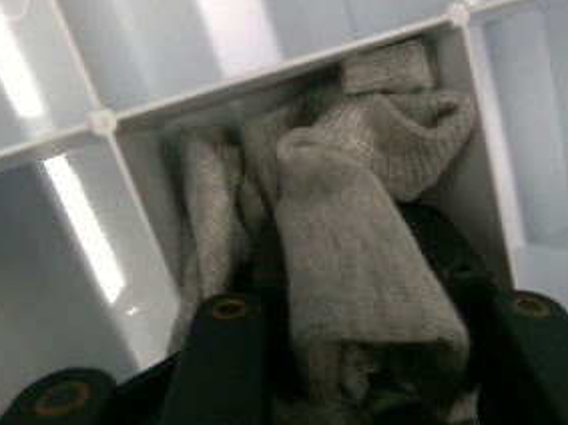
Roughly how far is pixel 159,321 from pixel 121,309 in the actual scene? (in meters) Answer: about 0.011 m
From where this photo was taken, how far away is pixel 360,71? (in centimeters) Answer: about 7.4 cm
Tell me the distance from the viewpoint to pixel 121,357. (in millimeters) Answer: about 132 mm
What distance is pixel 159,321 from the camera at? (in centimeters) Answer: about 13.1 cm
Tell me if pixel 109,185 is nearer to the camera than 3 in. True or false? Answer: false
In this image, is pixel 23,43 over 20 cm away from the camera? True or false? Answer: false
